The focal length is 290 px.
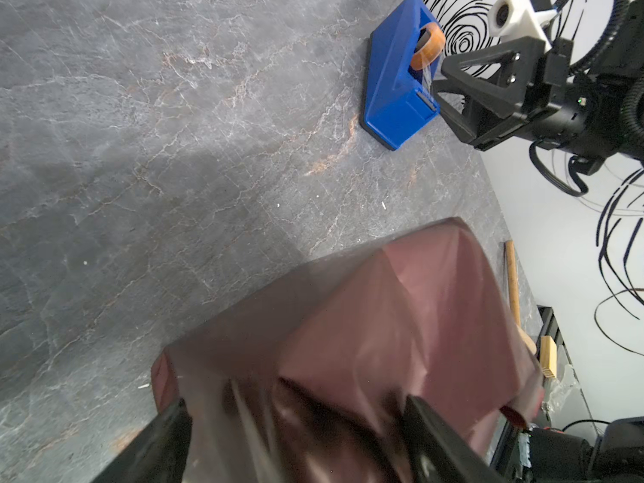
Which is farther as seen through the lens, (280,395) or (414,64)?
(414,64)

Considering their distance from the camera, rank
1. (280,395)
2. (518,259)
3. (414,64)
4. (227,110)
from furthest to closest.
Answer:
(518,259) > (414,64) > (227,110) > (280,395)

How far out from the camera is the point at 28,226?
0.443 feet

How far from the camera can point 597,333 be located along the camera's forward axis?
1.933ft

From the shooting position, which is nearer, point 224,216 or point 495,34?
point 224,216

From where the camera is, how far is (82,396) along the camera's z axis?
13.6 centimetres

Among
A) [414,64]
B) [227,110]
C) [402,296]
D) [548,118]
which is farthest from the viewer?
[414,64]

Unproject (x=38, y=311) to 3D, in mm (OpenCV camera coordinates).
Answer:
(-142, 33, 131)

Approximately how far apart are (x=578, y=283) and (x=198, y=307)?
2.260 feet

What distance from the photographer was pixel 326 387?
0.274ft

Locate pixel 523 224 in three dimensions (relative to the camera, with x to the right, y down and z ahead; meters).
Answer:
(0.396, -0.032, 0.612)

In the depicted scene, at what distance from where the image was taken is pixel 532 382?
137 millimetres

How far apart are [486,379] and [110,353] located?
0.599 feet

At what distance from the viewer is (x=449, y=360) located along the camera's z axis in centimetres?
11.5

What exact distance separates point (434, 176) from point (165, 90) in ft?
1.181

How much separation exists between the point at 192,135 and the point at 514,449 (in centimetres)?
49.9

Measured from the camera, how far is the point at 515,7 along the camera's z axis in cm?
31.7

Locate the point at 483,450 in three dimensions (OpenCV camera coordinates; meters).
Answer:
(0.061, 0.075, 0.115)

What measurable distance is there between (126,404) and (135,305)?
50 mm

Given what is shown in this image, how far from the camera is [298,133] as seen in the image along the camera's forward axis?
0.274 m

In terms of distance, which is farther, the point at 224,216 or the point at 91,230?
the point at 224,216

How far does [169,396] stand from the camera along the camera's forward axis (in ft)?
0.490

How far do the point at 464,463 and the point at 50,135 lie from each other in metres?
0.226
